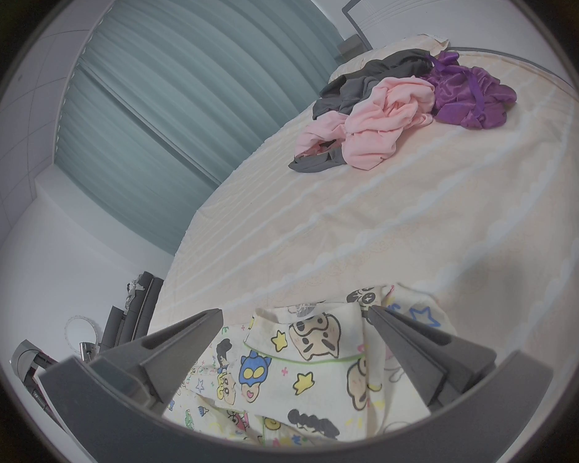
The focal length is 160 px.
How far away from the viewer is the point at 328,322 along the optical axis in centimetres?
11.6

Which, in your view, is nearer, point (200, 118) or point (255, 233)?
point (255, 233)

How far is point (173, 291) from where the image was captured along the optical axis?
581 millimetres

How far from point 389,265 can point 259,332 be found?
0.156 metres

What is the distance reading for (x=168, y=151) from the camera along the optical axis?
1.232 meters

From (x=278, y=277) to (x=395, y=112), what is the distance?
308 millimetres

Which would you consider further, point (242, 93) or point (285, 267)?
point (242, 93)

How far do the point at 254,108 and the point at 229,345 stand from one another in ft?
4.980

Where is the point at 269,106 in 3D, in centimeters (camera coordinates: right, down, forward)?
(-16.5, -103.6, 111.9)

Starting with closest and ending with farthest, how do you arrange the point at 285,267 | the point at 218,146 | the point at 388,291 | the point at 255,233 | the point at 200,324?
the point at 200,324, the point at 388,291, the point at 285,267, the point at 255,233, the point at 218,146

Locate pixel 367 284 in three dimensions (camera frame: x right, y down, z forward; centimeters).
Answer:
(7.6, 5.2, 14.3)

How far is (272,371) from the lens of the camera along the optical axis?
120mm

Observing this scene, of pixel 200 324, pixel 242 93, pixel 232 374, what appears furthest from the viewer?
pixel 242 93

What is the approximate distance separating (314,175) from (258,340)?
0.994 ft

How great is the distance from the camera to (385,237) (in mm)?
156

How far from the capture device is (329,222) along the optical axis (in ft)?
0.731

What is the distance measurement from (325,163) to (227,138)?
133.6 cm

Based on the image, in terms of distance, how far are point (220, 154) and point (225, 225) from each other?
1153 millimetres

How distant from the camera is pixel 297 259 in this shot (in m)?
0.224

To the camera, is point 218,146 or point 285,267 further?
point 218,146

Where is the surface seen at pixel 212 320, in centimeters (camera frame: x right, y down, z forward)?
(-4.3, 4.9, 7.7)

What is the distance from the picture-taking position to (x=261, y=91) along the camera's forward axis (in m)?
1.026

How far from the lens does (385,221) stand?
0.540ft
